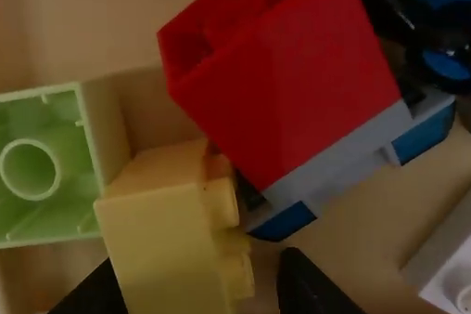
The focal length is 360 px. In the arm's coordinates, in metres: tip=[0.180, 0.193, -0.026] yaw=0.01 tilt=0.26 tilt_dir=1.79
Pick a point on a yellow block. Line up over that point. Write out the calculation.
Yellow block: pixel (167, 257)
Where the gripper would land: (205, 271)
Error right in the picture ≈ -0.006 m
Error up in the picture ≈ 0.018 m
Picture right, in the arm's axes = (cos(yaw), sin(yaw)) = (cos(0.01), sin(0.01)) = (1.000, 0.010)
Picture up, in the arm's axes = (-sin(yaw), cos(yaw)) = (-0.010, 1.000)
Move = error right × picture right + error up × picture up = -0.006 × (1.000, 0.010) + 0.018 × (-0.010, 1.000) = (-0.006, 0.018) m
Target = tip + move = (0.180, 0.193) + (-0.006, 0.018) = (0.174, 0.211) m
Length of the move = √((-0.006)² + 0.018²) = 0.019 m
Already lined up (within 0.02 m)? 0.019 < 0.02, so yes
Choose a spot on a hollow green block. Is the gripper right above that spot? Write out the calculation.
Hollow green block: pixel (30, 170)
Where the gripper would land: (205, 271)
Error right in the picture ≈ -0.040 m
Error up in the picture ≈ 0.029 m
Picture right, in the arm's axes = (cos(yaw), sin(yaw)) = (cos(0.01), sin(0.01)) = (1.000, 0.010)
Picture up, in the arm's axes = (-sin(yaw), cos(yaw)) = (-0.010, 1.000)
Move = error right × picture right + error up × picture up = -0.040 × (1.000, 0.010) + 0.029 × (-0.010, 1.000) = (-0.040, 0.029) m
Target = tip + move = (0.180, 0.193) + (-0.040, 0.029) = (0.140, 0.222) m
Length of the move = √((-0.040)² + 0.029²) = 0.049 m
Lined up (within 0.02 m)? 0.049 ≥ 0.02, so no
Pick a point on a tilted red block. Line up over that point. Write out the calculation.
Tilted red block: pixel (298, 71)
Where the gripper would land: (205, 271)
Error right in the picture ≈ 0.017 m
Error up in the picture ≈ 0.052 m
Picture right, in the arm's axes = (cos(yaw), sin(yaw)) = (cos(0.01), sin(0.01)) = (1.000, 0.010)
Picture up, in the arm's axes = (-sin(yaw), cos(yaw)) = (-0.010, 1.000)
Move = error right × picture right + error up × picture up = 0.017 × (1.000, 0.010) + 0.052 × (-0.010, 1.000) = (0.016, 0.052) m
Target = tip + move = (0.180, 0.193) + (0.016, 0.052) = (0.196, 0.245) m
Length of the move = √(0.016² + 0.052²) = 0.054 m
Already lined up (within 0.02 m)? 0.054 ≥ 0.02, so no
